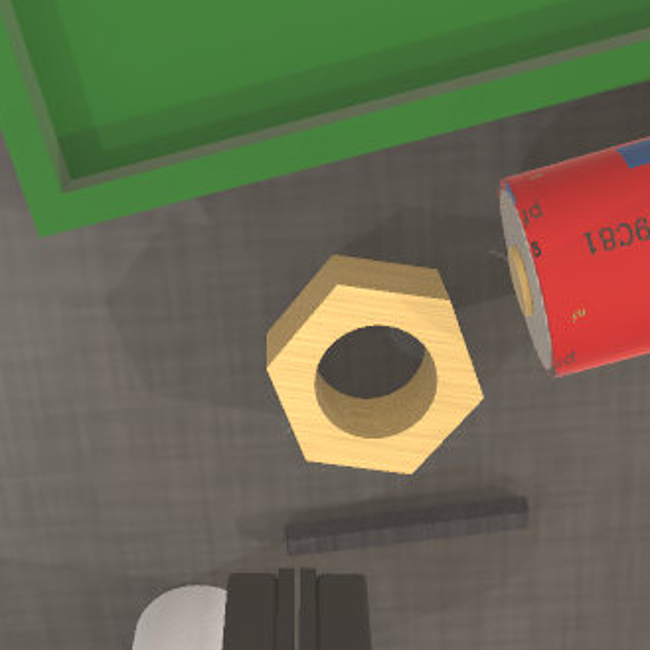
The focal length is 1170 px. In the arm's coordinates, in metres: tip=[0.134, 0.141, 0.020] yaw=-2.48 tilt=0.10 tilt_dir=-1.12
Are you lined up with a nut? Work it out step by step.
Nut: at (390, 417)
Going straight down, the gripper lands at: (291, 426)
Error right in the picture ~ 0.018 m
Error up in the picture ~ -0.001 m
Picture right, in the arm's axes = (cos(yaw), sin(yaw)) = (cos(-2.48), sin(-2.48)) = (-0.789, -0.614)
Picture up, in the arm's axes = (-sin(yaw), cos(yaw)) = (0.614, -0.789)
Move = error right * picture right + error up * picture up = 0.018 * (-0.789, -0.614) + (-0.001) * (0.614, -0.789) = (-0.015, -0.010) m
Goal = tip + move = (0.134, 0.141) + (-0.015, -0.010) = (0.119, 0.131) m
Distance to move = sqrt((-0.015)**2 + (-0.010)**2) = 0.018 m
Lined up (within 0.02 m)? 0.018 < 0.02, so yes
